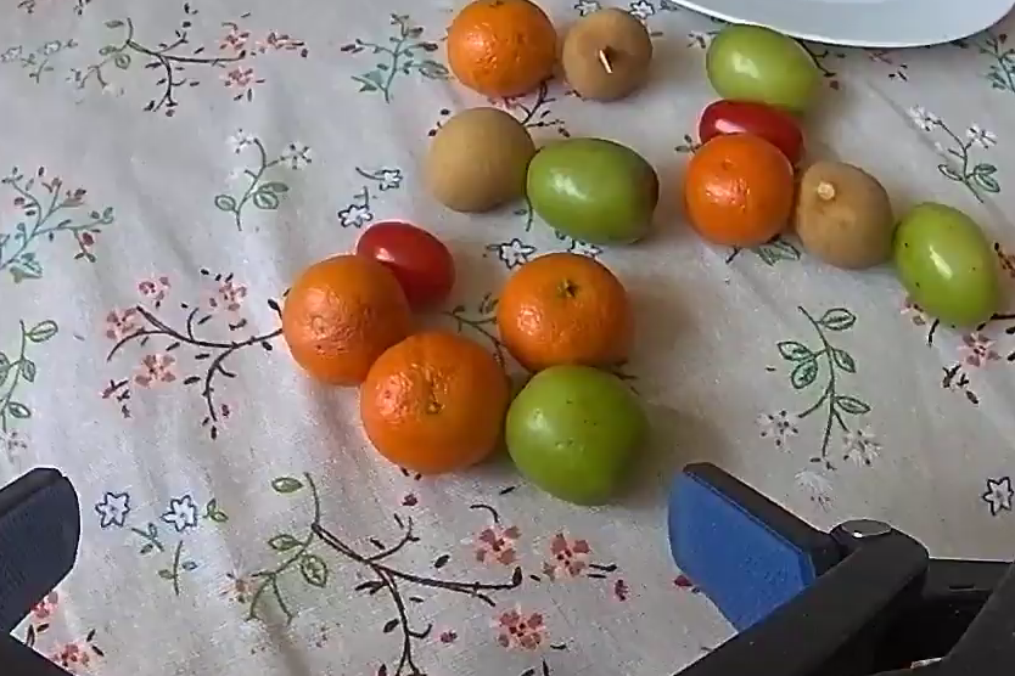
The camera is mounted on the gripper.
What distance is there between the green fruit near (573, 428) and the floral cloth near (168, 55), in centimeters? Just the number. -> 21.0
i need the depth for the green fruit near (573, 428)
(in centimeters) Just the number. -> 18.5
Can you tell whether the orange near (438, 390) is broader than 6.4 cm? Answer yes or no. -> No.
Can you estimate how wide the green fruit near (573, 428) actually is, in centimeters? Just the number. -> 2.9
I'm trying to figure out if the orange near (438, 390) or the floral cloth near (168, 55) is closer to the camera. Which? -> orange
